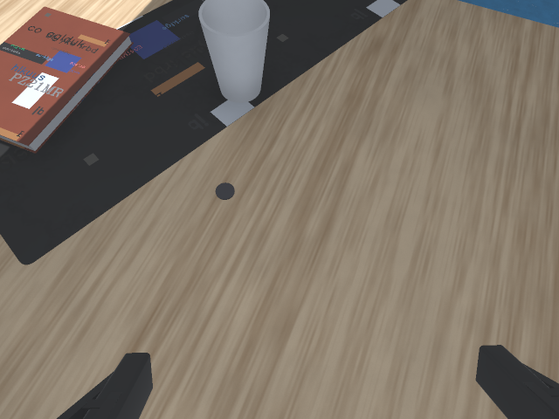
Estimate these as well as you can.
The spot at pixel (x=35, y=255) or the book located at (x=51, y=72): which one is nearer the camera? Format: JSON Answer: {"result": "spot at pixel (x=35, y=255)"}
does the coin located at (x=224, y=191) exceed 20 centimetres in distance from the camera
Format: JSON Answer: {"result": true}
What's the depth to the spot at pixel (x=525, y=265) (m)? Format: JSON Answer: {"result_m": 0.325}
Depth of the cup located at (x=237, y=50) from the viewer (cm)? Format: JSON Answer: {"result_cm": 33.2}
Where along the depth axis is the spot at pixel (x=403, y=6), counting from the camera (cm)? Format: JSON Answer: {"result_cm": 49.2}
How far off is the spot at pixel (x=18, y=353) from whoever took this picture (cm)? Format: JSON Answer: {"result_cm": 27.9}
